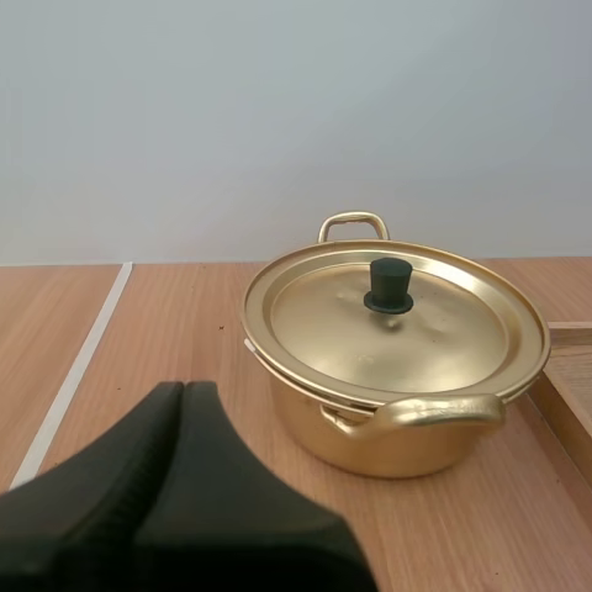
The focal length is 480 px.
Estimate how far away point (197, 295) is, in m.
0.45
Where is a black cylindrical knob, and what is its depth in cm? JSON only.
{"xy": [387, 296], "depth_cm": 27.0}
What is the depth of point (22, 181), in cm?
45.8
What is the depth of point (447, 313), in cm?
27.4
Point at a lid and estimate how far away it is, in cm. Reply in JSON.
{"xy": [374, 321], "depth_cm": 26.9}
